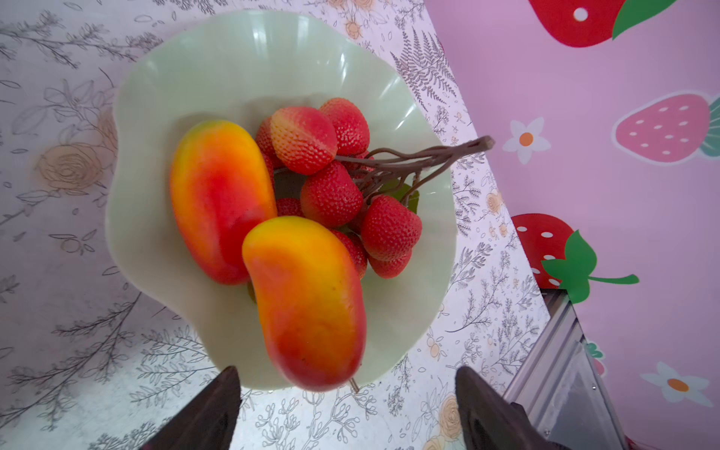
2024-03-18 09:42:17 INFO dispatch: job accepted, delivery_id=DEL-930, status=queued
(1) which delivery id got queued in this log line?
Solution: The queued delivery id is DEL-930.
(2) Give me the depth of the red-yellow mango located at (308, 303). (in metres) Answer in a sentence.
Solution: The camera is 0.103 m from the red-yellow mango located at (308, 303).
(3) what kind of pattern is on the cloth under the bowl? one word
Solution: Floral
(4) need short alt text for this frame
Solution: Mangoes and lychee-like fruit in a wavy-edged bowl
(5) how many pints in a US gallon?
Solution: 8 pints
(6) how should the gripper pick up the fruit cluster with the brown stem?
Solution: Grip it gently by the brown stem and lift slowly so the fruits don't get squeezed.
